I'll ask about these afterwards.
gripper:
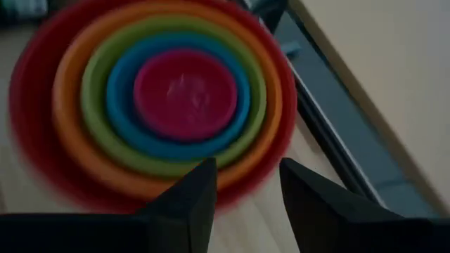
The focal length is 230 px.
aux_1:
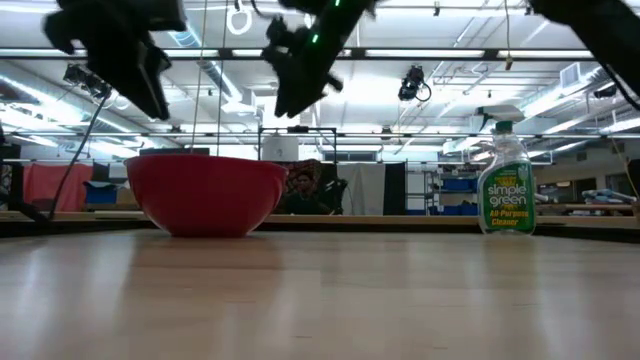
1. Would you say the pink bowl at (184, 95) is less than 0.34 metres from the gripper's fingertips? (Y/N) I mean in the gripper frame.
Y
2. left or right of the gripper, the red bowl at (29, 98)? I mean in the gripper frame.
Easy: left.
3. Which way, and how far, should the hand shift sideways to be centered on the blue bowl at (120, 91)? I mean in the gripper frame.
It's 0.123 metres to the left.
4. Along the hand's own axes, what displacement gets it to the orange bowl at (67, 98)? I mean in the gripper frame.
To get to the orange bowl at (67, 98): 0.158 metres to the left, 0.007 metres up and 0.110 metres forward.
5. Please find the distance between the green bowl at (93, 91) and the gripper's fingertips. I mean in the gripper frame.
The green bowl at (93, 91) is 0.191 metres away.
